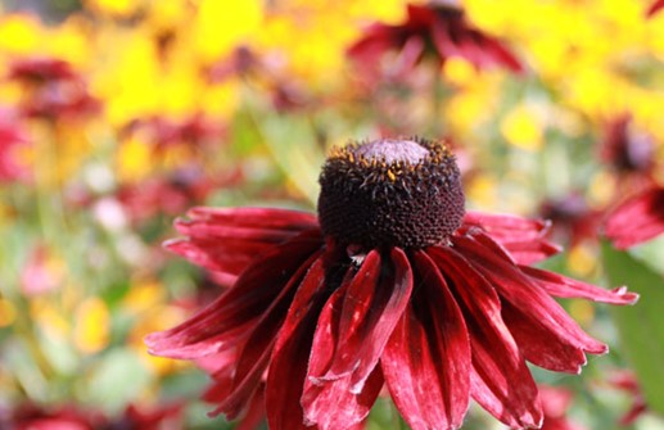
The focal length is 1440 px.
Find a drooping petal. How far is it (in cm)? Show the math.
Location: (234, 304)
Edges: (165, 356), (315, 241)
Size in pixels = √((315 - 165)² + (356 - 241)²) = 189 px
Physical size ≈ 2.6 cm
Distance = focal length × physical size / size in pixels = 1440 × 2.6 / 189 = 19.8 cm
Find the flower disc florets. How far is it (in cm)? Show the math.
Location: (391, 194)
Edges: (319, 197), (463, 191)
Size in pixels = √((463 - 319)² + (197 - 191)²) = 144 px
Physical size ≈ 2.0 cm
Distance = focal length × physical size / size in pixels = 1440 × 2.0 / 144 = 20.0 cm
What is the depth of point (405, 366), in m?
0.182
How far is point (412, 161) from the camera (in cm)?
20.0
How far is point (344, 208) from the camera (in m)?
0.200
